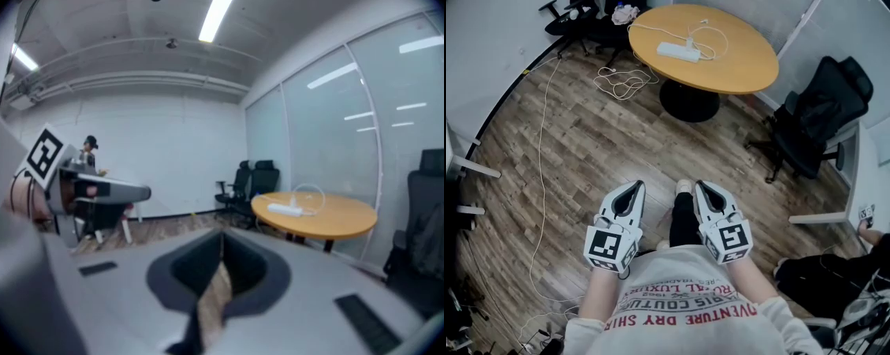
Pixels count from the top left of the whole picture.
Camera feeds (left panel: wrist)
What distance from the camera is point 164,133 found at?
2106 mm

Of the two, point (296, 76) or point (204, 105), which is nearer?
point (296, 76)

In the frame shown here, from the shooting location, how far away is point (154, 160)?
2.088 meters

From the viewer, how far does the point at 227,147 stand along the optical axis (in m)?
2.527

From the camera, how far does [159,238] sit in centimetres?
152.2

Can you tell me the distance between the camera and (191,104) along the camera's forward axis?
7.250ft

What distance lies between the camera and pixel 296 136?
54.19 inches

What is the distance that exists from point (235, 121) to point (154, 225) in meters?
2.697

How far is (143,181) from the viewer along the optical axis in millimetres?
2045

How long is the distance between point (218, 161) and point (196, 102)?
137.0 centimetres

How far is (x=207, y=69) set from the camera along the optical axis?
2.066 metres

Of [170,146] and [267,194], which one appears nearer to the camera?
[267,194]

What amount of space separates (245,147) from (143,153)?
7.046 feet

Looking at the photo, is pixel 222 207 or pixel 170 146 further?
pixel 222 207

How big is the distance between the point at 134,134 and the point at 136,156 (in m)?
0.421

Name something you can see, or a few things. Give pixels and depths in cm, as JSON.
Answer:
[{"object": "power strip", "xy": [281, 207], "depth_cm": 70.8}, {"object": "table", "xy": [322, 218], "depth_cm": 55.3}]

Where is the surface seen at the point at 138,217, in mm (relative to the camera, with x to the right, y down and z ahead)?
(-1619, 791, 1982)

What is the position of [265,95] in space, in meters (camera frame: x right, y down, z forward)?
(0.764, -1.435, 1.748)
